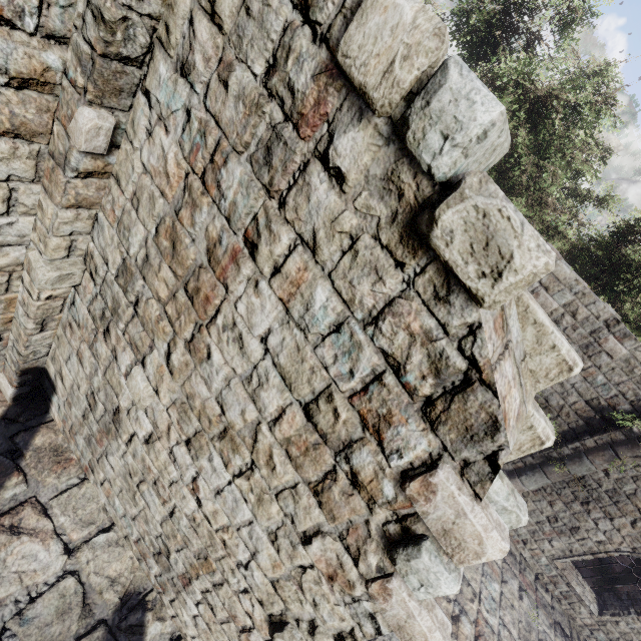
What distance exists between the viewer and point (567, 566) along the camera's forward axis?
11039 mm

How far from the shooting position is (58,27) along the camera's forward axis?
2293mm

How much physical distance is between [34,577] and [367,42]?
690 centimetres

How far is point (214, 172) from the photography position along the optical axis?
2395mm

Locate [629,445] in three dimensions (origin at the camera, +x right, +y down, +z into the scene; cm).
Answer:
(850, 343, 882)

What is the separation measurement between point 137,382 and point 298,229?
8.73 feet

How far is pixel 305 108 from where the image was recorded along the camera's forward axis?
6.22ft

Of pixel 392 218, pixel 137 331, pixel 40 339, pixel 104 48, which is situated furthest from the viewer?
pixel 40 339

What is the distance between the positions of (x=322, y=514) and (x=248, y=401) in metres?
1.07

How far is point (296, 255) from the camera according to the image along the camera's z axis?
2.16 metres

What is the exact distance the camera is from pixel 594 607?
10.7 meters

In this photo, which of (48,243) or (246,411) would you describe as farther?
(48,243)

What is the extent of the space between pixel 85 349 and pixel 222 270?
283cm

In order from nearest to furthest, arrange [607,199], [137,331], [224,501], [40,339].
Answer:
[224,501] → [137,331] → [40,339] → [607,199]

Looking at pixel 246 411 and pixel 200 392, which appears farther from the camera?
pixel 200 392

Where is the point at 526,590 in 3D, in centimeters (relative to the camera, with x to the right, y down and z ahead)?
(681, 893, 1060)

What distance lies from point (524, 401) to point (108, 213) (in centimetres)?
392

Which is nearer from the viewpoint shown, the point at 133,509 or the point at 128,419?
the point at 128,419

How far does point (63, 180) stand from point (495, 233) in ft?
11.6

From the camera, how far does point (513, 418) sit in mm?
1703

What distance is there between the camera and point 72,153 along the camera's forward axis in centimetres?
274

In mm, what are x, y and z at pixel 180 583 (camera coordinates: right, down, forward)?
(-1900, 3576, 4359)

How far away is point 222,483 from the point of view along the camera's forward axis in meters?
3.15
